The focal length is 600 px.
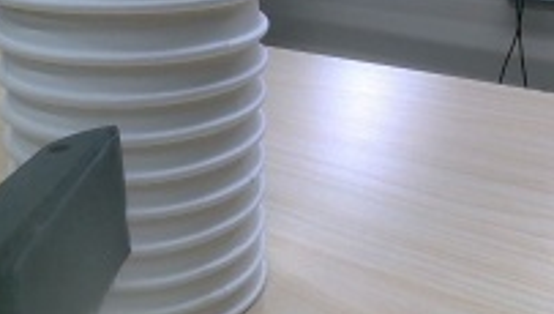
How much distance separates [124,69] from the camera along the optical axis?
16.0 cm

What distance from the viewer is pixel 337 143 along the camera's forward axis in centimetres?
36.2

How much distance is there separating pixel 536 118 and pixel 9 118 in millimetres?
350

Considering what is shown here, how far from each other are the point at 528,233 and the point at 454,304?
6.9 cm

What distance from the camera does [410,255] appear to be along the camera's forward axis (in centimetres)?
24.7

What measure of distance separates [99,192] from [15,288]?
1.05 inches

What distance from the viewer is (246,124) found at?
189mm

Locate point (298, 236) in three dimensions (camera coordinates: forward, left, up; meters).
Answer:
(0.261, -0.010, -0.034)

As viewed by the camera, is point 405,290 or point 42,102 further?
point 405,290

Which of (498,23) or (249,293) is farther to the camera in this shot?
(498,23)

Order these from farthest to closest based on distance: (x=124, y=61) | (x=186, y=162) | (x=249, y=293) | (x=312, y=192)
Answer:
(x=312, y=192) → (x=249, y=293) → (x=186, y=162) → (x=124, y=61)

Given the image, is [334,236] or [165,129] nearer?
[165,129]

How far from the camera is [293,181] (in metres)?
0.313

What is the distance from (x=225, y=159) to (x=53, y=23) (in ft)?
0.204

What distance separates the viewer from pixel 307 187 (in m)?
0.306

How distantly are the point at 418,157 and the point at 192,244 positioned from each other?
192 millimetres

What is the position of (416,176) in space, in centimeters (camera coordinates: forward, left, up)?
(31.9, -7.6, -1.0)

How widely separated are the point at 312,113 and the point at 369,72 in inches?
4.83

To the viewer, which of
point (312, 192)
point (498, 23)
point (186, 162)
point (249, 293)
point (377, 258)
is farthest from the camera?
point (498, 23)

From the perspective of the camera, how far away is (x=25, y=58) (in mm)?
164

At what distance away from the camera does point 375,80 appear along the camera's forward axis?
48.7 cm

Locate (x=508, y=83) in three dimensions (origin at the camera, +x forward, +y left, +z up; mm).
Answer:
(1547, -622, 197)

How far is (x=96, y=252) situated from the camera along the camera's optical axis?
93mm
